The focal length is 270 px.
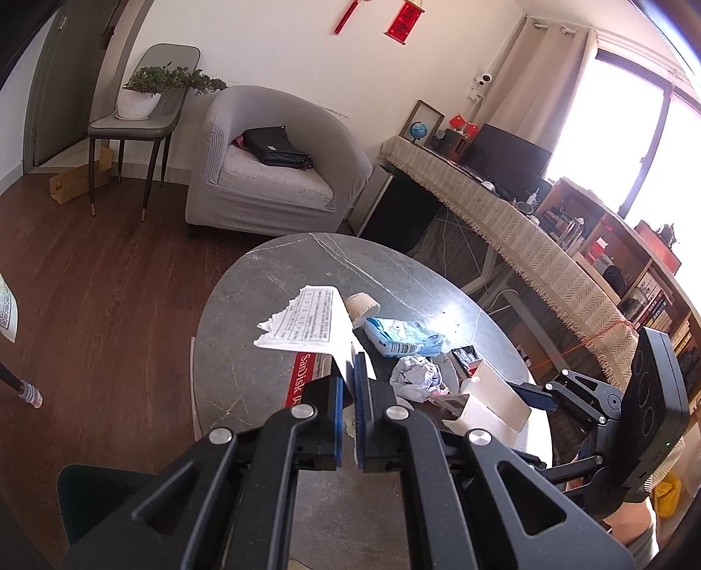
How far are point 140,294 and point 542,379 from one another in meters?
1.634

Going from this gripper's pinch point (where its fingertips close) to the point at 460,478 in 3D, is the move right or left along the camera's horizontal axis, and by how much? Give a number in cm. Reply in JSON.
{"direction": "right", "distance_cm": 3.4}

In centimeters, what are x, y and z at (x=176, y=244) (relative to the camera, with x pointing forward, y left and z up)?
(95.2, 71.7, 19.1)

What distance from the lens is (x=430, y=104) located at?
4.648 ft

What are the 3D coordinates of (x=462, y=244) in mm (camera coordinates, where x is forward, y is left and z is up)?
(1588, -729, 294)

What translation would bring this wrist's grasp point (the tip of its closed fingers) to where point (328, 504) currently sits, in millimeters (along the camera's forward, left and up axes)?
(4, 12, -104)

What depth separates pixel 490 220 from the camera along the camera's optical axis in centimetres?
96.4

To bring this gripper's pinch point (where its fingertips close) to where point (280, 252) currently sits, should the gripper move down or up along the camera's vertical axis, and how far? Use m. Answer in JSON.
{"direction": "up", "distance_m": 0.080}

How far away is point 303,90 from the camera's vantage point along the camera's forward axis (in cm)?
118.0

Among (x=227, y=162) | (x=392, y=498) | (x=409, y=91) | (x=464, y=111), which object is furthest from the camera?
(x=464, y=111)

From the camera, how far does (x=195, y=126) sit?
109.1 cm

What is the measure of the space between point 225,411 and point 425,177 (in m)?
1.420

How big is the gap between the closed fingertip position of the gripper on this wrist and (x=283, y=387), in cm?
8.6

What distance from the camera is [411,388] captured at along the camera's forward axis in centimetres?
20.2

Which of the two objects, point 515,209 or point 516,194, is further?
point 516,194

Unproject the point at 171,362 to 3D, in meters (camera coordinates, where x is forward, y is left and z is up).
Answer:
(0.618, 0.495, -0.202)

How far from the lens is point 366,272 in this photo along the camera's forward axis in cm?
37.3

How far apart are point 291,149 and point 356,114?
22.37 inches

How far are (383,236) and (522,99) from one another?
140.0 centimetres

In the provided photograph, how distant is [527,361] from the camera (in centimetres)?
102.7

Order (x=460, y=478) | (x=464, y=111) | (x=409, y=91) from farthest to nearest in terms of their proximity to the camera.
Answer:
(x=464, y=111), (x=409, y=91), (x=460, y=478)

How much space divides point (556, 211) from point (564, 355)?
67.3 cm

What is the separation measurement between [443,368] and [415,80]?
176.1cm

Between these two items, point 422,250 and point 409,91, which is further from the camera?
point 422,250

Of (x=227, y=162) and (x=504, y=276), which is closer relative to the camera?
(x=227, y=162)

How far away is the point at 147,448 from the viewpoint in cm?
41.7

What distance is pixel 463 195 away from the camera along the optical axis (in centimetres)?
108.5
